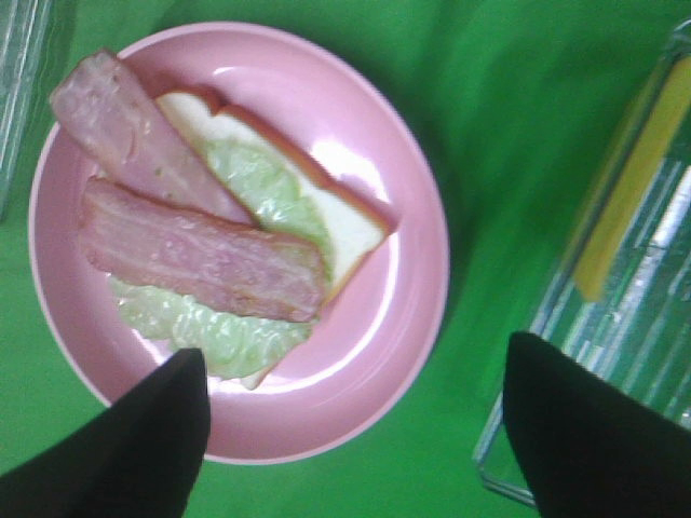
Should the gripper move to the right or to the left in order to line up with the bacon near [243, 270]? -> left
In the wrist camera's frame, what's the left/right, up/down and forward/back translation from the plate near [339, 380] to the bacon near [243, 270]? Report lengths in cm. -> 4.4cm to the left; 5.8cm up; 2.8cm back
